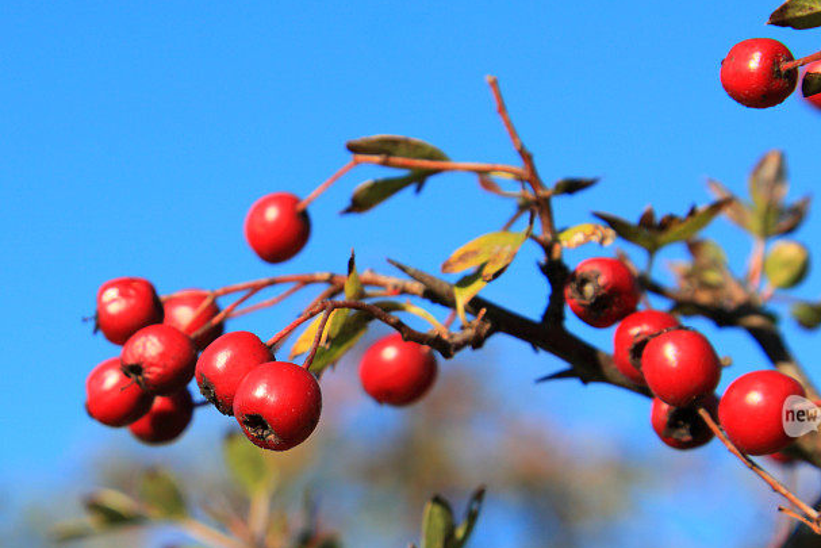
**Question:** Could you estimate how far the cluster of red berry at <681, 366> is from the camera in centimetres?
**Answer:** 21

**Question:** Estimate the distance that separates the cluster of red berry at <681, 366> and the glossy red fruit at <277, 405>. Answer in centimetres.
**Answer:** 5

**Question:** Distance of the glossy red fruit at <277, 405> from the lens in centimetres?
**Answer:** 19

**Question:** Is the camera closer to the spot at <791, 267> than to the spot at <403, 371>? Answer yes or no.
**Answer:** No.

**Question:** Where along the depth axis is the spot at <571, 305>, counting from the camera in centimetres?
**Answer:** 22

